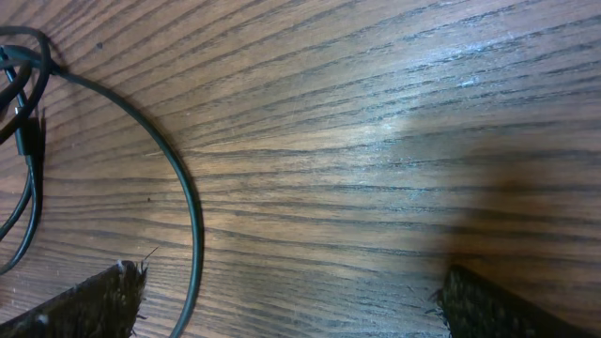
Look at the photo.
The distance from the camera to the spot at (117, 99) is 15.7 centimeters.
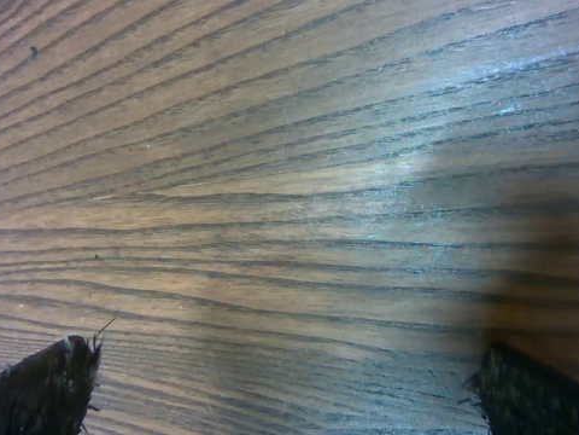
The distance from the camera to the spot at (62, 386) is 7.8 centimeters.
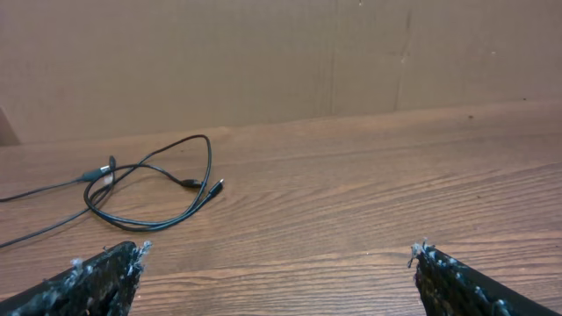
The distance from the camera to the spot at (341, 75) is 58.4 centimeters.
